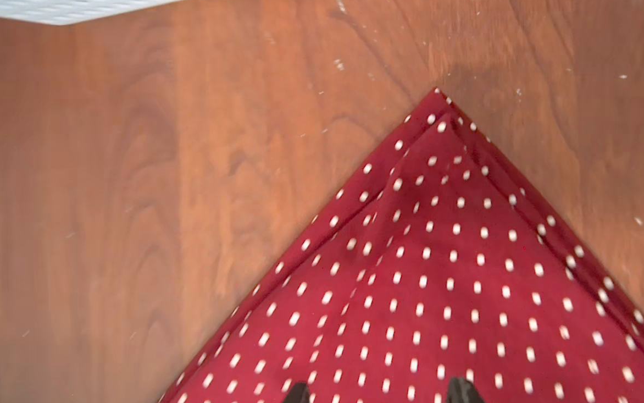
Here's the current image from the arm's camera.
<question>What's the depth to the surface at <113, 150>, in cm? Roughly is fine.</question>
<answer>25 cm</answer>
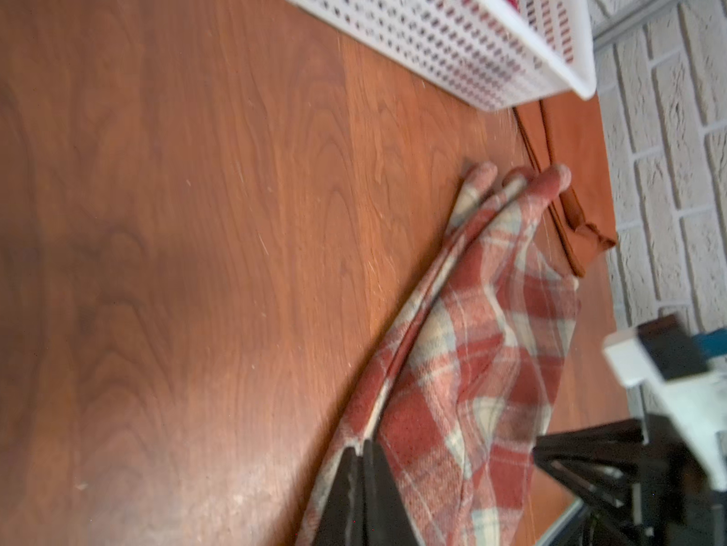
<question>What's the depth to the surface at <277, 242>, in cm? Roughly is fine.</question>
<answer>20 cm</answer>
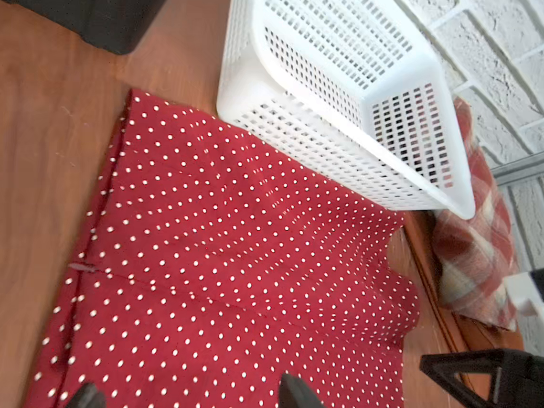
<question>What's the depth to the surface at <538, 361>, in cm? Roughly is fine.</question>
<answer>33 cm</answer>
